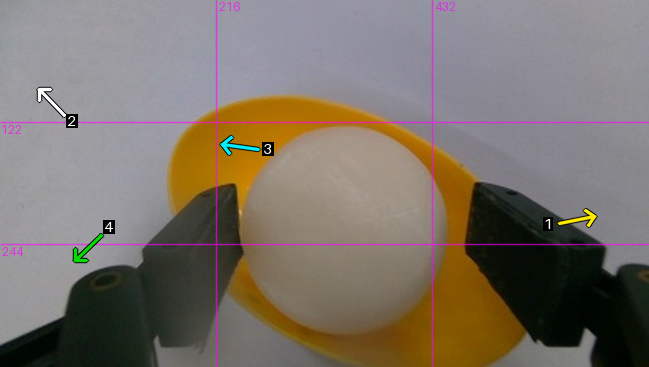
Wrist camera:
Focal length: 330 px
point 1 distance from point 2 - 0.335 metres
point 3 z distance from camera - 0.133 metres
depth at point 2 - 0.226 metres
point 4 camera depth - 0.187 metres
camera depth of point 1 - 0.146 metres
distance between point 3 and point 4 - 0.128 metres
